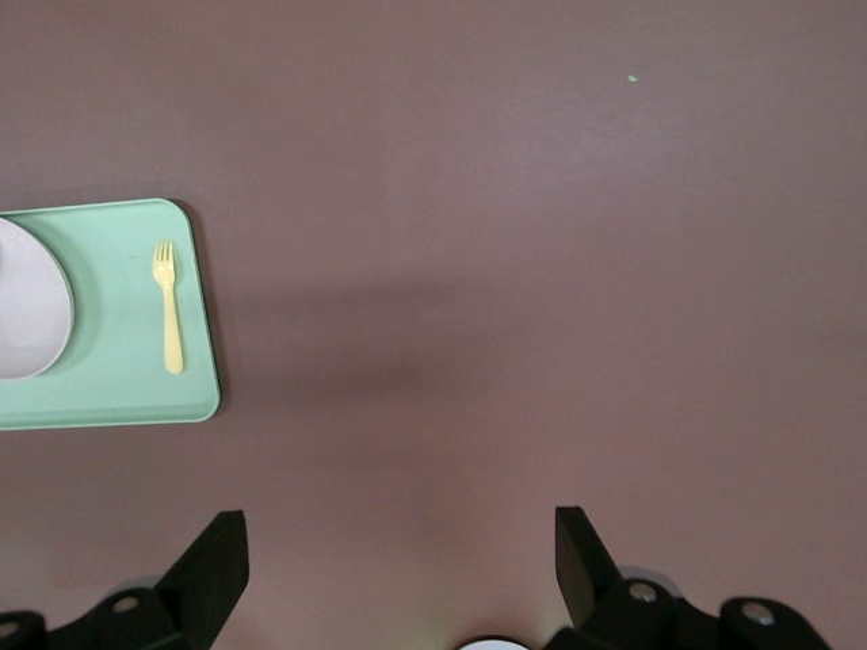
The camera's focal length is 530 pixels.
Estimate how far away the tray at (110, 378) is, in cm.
65.1
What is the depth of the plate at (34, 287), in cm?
64.5
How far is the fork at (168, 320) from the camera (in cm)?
62.2
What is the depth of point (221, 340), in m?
0.615
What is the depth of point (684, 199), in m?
0.530
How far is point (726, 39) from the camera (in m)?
0.492
